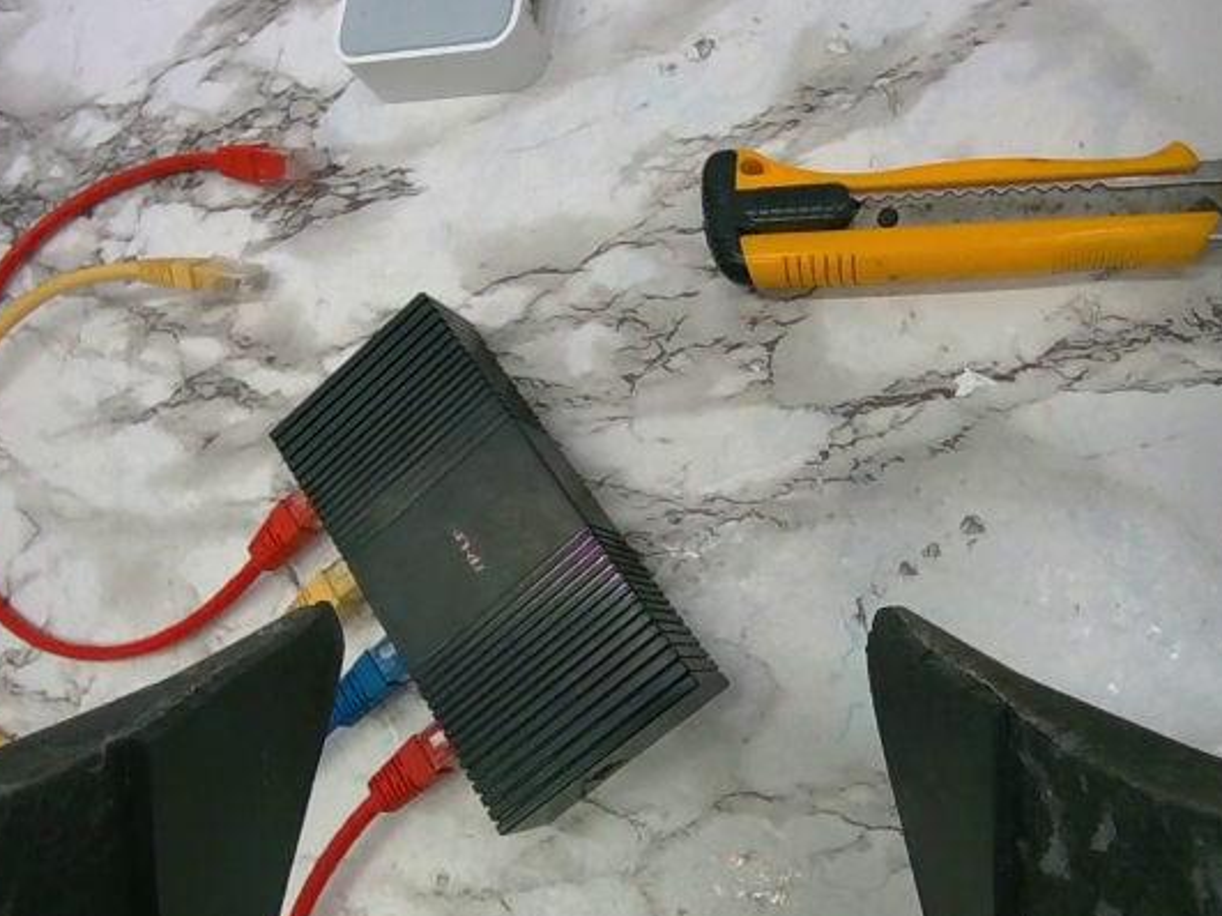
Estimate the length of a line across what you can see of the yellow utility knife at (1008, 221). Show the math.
True size ≈ 2.9 cm
Edge pixels: (1007, 160), (1009, 275)
Apparent size = √((1009 − 1007)² + (275 − 160)²) = 115 px
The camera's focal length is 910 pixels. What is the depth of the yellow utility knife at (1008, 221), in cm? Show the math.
Distance = focal length × true size / apparent size = 910 × 2.9 / 115 = 22.9 cm
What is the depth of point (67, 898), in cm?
7.9
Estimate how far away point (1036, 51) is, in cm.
24.2
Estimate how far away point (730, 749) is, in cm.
23.8
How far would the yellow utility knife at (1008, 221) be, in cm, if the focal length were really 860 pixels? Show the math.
Distance = focal length × true size / apparent size = 860 × 2.9 / 115 = 21.7 cm
